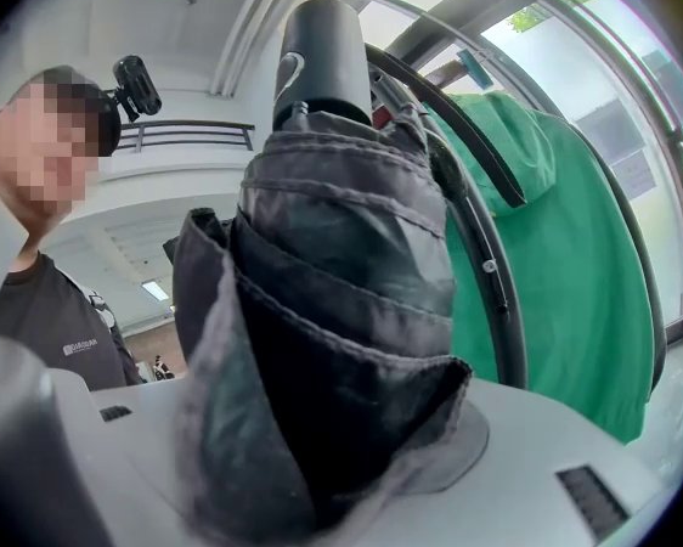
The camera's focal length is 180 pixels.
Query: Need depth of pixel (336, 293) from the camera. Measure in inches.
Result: ~2.5 inches
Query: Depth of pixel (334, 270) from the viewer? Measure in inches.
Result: ~2.6 inches
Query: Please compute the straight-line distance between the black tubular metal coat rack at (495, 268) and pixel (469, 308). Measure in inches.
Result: ~6.7 inches
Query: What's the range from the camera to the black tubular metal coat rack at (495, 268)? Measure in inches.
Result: ~3.5 inches
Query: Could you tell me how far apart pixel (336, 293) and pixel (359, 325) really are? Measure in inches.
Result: ~0.6 inches
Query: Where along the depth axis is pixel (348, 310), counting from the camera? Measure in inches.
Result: ~2.5 inches
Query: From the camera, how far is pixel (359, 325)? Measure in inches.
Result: ~2.5 inches
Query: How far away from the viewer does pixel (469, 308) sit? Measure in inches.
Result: ~8.8 inches
